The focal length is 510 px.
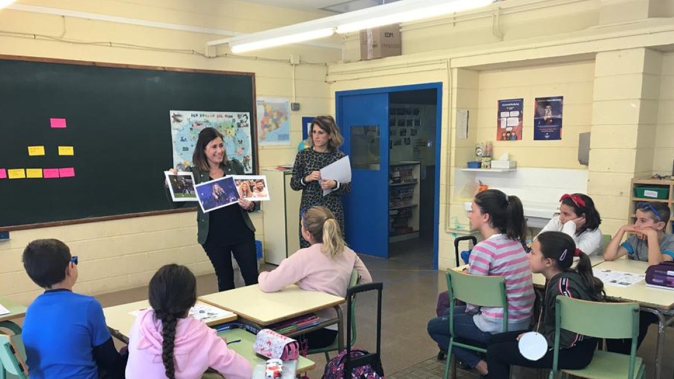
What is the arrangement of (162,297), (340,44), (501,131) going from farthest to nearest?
(340,44) → (501,131) → (162,297)

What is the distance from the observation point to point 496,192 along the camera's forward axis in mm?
2817

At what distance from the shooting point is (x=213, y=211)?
11.0 ft

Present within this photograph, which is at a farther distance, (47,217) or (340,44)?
(340,44)

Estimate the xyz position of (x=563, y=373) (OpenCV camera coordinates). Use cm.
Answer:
(131, 106, 291)

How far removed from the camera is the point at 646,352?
11.6ft

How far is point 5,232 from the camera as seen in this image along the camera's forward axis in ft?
14.4

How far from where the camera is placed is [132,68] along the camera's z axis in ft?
16.5

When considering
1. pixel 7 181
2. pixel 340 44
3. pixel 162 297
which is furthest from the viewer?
pixel 340 44

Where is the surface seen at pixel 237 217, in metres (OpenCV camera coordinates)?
(-0.67, 0.19, 3.42)

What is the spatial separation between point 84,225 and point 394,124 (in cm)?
413

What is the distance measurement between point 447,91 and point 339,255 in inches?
134

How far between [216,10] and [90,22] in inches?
53.2

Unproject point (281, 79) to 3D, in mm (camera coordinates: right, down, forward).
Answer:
(-687, -1356, 6233)

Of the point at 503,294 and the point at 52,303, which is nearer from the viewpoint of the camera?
the point at 52,303

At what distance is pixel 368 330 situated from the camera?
158 inches

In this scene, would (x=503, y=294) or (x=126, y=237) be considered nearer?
(x=503, y=294)

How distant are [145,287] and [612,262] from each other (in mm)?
4230

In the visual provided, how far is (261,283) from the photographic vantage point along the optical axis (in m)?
2.71

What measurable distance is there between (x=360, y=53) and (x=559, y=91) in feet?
8.27

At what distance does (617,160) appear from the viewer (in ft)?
14.5

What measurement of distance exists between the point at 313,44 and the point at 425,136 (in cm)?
238

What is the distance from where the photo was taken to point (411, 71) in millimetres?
5917
